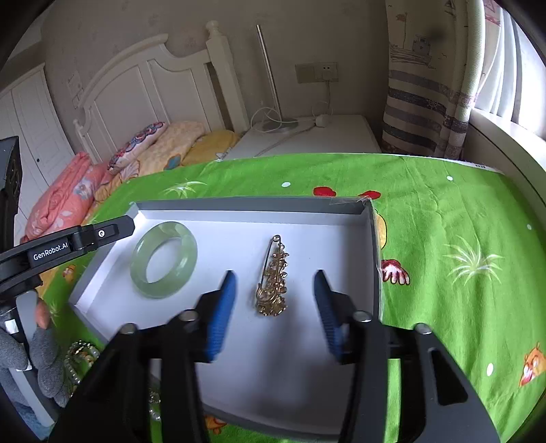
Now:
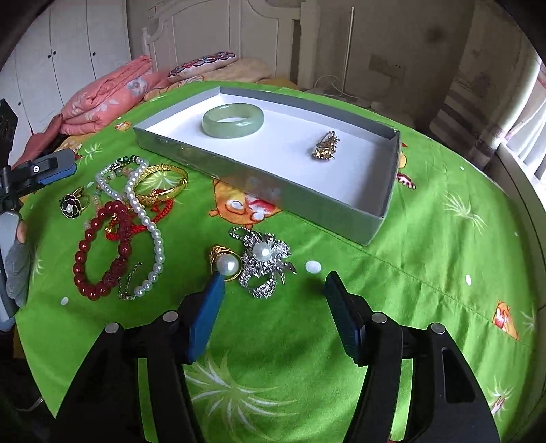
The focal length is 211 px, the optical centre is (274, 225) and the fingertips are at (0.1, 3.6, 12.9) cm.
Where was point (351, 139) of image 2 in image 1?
[308, 233]
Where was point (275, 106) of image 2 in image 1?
[204, 215]
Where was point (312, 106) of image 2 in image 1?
[243, 203]
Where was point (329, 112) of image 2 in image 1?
[266, 205]
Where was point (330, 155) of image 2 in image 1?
[279, 301]
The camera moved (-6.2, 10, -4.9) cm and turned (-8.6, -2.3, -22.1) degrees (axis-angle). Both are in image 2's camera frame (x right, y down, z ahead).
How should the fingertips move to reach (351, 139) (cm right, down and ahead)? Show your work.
Same point in image 1: (308, 233)
Lens distortion: too large to triangulate
Estimated depth ≈ 23.3 cm
Right of the camera ≈ 9.5 cm
Down from the camera ≈ -10.6 cm
From the fingertips = (right, down, depth) − fingertips = (9.5, -10.6, 23.3) − (0.1, 3.6, 12.9) = (9.4, -14.2, 10.4) cm
Between the fingers? no
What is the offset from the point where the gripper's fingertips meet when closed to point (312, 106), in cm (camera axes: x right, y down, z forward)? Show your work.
Same point in image 1: (243, 203)
Lens distortion: too large to triangulate
Estimated depth ≈ 24.9 cm
Right of the camera ≈ 5.1 cm
Down from the camera ≈ -16.2 cm
From the fingertips = (right, down, depth) − fingertips = (5.1, -16.2, 24.9) − (0.1, 3.6, 12.9) = (5.0, -19.8, 12.0) cm
Between the fingers? no
